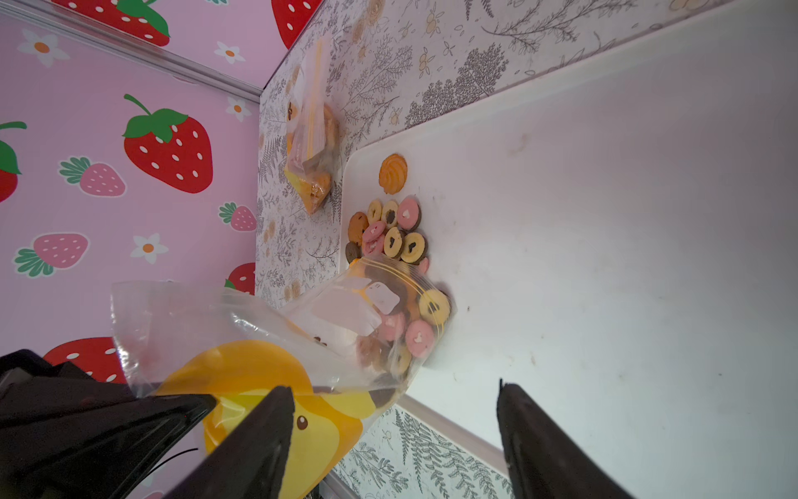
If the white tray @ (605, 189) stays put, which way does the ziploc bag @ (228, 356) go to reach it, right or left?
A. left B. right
B. right
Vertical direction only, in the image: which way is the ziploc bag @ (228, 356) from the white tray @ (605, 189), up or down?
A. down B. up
A. down
